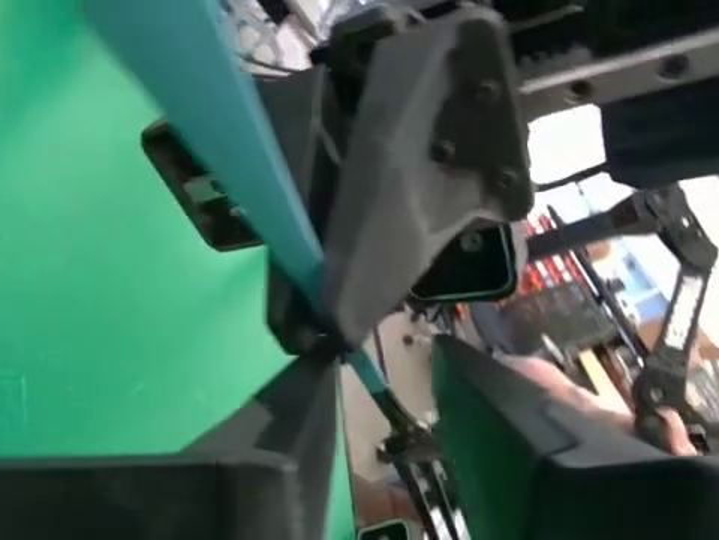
From the lens, the spot at pixel (331, 321) is about 9.7 cm away.
The actual distance between the spot at pixel (331, 321) and the spot at pixel (486, 108) is close to 6.5 cm.
With the spot at pixel (486, 108) set to zero depth, the spot at pixel (196, 254) sits at 26.8 cm.
Looking through the camera, the spot at pixel (17, 63) is about 31.7 cm away.
